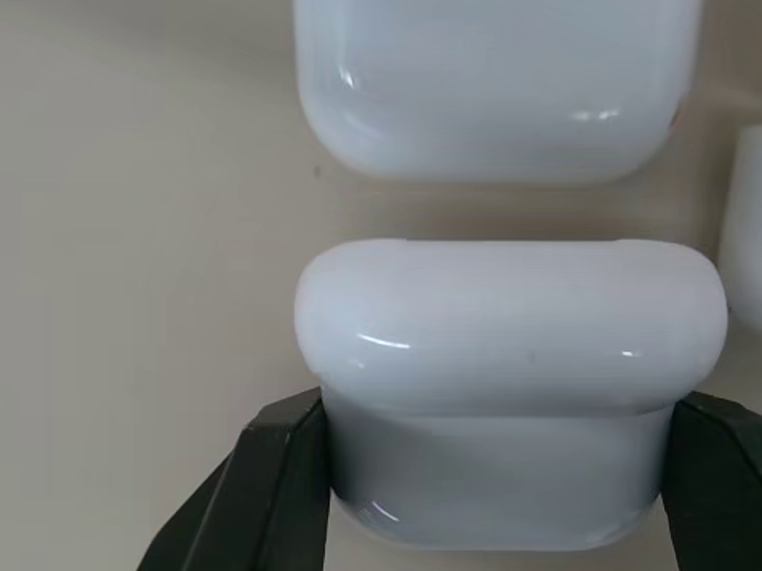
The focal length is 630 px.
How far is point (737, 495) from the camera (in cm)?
7.2
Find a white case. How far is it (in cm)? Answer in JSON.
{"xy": [509, 370], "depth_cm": 7.4}
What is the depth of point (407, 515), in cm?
8.8
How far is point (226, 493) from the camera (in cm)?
6.9
